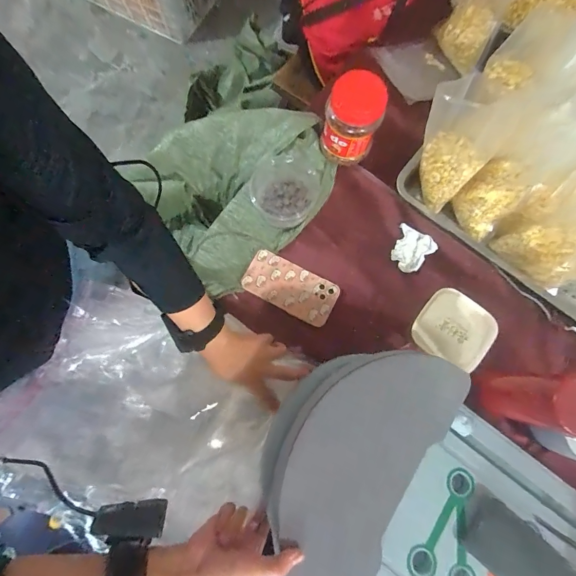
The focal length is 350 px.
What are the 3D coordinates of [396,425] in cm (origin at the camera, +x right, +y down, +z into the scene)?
(14.1, 17.9, 45.3)

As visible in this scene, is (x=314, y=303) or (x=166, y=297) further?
(x=314, y=303)

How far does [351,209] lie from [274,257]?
16.6 centimetres

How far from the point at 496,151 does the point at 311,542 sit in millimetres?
613

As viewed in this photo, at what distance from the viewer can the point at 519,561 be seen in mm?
431

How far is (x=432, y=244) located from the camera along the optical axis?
0.593 meters

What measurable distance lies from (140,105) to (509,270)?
138.1cm

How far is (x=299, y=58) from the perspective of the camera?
802 millimetres

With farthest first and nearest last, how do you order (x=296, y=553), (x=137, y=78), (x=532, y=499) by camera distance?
(x=137, y=78) → (x=532, y=499) → (x=296, y=553)

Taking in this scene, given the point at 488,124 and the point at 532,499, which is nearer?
the point at 532,499

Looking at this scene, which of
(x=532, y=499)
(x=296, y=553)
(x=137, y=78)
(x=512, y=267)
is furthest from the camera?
(x=137, y=78)

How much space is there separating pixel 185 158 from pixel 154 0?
976 mm

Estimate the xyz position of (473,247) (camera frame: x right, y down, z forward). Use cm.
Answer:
(30.9, -6.8, 58.0)

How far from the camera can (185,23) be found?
4.447ft

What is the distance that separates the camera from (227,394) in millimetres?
552

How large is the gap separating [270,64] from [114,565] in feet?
4.824

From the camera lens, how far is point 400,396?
1.517 ft

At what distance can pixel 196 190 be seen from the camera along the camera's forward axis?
2.376ft

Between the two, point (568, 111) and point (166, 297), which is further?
point (568, 111)

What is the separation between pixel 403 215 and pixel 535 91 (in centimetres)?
26.6

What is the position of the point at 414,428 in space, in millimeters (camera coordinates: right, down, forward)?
(161, 180, 444)

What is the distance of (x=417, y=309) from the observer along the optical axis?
1.909ft

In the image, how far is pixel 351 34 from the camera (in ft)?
2.362
